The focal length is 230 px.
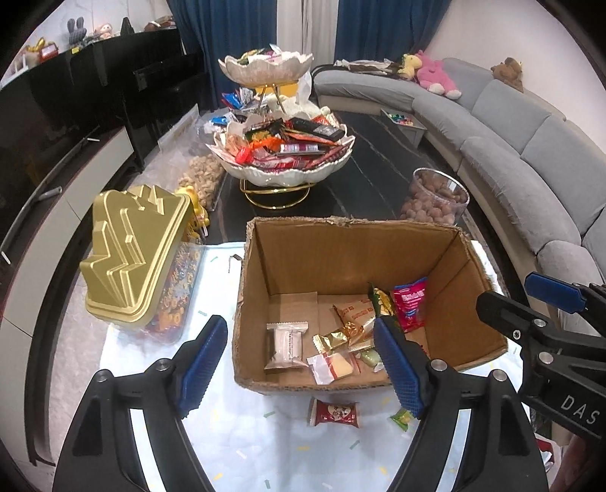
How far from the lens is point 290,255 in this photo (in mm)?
252

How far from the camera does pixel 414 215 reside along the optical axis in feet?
1.02

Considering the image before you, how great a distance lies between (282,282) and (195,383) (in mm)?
226

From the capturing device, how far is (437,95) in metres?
1.35

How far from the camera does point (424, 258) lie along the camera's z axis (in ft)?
0.84

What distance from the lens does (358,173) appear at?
1.740 feet

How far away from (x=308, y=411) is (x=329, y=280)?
6.66 inches

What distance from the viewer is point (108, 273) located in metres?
0.19

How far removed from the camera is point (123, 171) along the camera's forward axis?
110.5cm

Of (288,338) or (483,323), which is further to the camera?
(288,338)

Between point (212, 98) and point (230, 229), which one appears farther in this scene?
point (212, 98)

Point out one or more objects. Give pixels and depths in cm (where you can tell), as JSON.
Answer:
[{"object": "two-tier shell-shaped snack stand", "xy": [284, 151], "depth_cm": 36.8}, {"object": "green candy", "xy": [402, 417], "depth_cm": 21.7}, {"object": "grey sofa", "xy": [530, 159]}, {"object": "red snack packet", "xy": [333, 413], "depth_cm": 22.3}, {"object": "open cardboard box", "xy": [341, 250], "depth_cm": 24.6}, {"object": "red-pink bag", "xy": [411, 303], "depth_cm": 27.0}]

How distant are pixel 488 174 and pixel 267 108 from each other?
967mm

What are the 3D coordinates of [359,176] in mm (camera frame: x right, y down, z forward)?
(142, -195, 523)

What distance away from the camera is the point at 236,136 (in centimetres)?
38.9

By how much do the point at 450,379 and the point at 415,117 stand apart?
1.90 metres

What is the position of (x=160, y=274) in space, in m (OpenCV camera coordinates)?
(-0.165, 0.020, 0.239)
